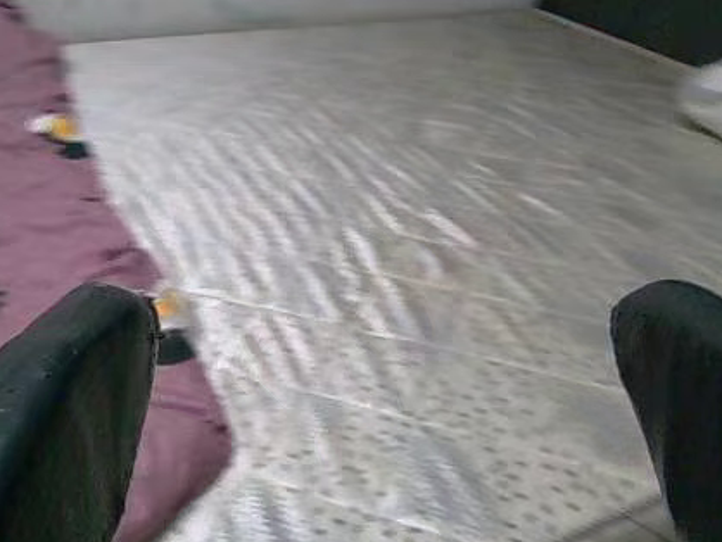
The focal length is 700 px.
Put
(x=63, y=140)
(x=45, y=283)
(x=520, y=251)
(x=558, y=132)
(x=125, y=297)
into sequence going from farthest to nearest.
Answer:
(x=558, y=132) > (x=63, y=140) > (x=520, y=251) > (x=45, y=283) > (x=125, y=297)

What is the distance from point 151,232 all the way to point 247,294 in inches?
6.82

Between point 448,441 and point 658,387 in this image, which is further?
point 448,441

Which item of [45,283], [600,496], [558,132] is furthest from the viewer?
[558,132]

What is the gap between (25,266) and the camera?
71.7cm

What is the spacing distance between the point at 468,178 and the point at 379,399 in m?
0.457

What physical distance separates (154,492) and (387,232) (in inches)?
17.97

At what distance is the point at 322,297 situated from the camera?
739 mm

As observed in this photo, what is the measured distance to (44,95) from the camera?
1077 millimetres

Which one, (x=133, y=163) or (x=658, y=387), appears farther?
(x=133, y=163)

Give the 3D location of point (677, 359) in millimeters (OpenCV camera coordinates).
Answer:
(39, 11, 88)

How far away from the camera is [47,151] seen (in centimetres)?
93.5

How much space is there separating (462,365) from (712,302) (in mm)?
584

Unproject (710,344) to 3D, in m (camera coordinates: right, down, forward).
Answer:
(0.040, 0.008, 0.081)

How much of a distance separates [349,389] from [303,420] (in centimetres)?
5.6

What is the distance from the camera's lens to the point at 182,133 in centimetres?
105.9

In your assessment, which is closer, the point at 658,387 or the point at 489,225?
the point at 658,387

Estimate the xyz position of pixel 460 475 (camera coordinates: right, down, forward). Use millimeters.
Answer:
(78, 161, 560)

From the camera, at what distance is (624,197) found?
97.2 centimetres

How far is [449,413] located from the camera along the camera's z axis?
61.3cm

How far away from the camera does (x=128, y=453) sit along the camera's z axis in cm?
9.2

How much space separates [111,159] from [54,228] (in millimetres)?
224

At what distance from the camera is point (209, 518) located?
51.0 centimetres
